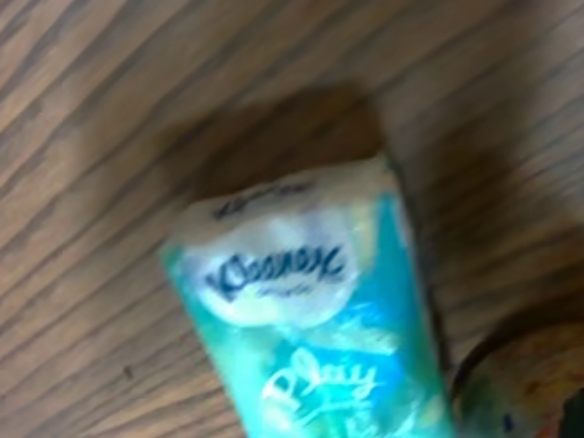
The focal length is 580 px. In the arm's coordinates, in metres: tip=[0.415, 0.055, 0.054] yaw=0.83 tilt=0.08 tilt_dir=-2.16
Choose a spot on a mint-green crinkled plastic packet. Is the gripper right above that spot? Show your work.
Mint-green crinkled plastic packet: at (288, 252)
Spot straight below the gripper: (298, 302)
Offset right in the picture ≈ -0.002 m
Offset up in the picture ≈ 0.011 m
Picture right, in the arm's axes = (cos(yaw), sin(yaw)) = (cos(0.83), sin(0.83)) = (0.675, 0.738)
Picture up, in the arm's axes = (-sin(yaw), cos(yaw)) = (-0.738, 0.675)
Move = offset right × picture right + offset up × picture up = -0.002 × (0.675, 0.738) + 0.011 × (-0.738, 0.675) = (-0.009, 0.006) m
Target = tip + move = (0.415, 0.055) + (-0.009, 0.006) = (0.406, 0.061) m
Distance to move = √((-0.009)² + 0.006²) = 0.011 m
Lined up (within 0.02 m)? 0.011 < 0.02, so yes
